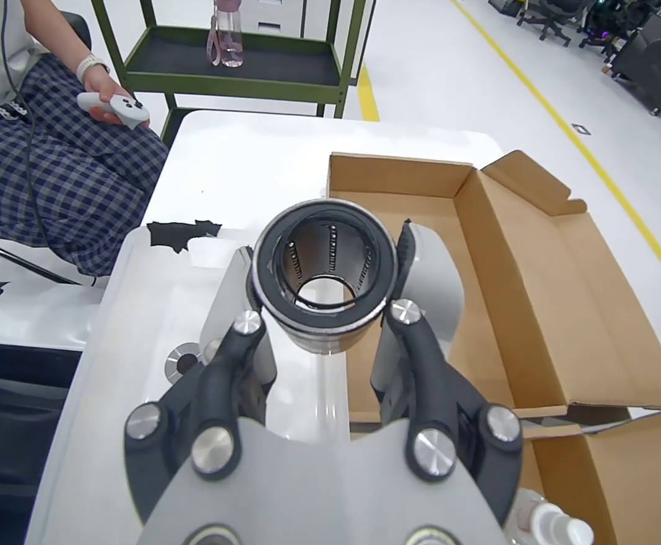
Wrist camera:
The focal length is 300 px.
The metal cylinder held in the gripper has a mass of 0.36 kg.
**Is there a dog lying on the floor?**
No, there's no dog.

**How much distance separates the camera from the surface at (509, 133), in m? No need to be exact.**
Roughly 1.8 metres

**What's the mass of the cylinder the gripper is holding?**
0.36 kg

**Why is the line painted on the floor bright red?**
It's yellow, not red.

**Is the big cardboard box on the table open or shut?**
It's open.

**Is the green cart located at (232, 85) out past 0.5 metres from the camera? Return a boolean.**
True

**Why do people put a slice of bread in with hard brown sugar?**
The sugar takes up moisture from the bread and softens again.

**Is the gap between the camera and the surface at (118, 168) smaller than 0.39 metres? Return a boolean.**
False

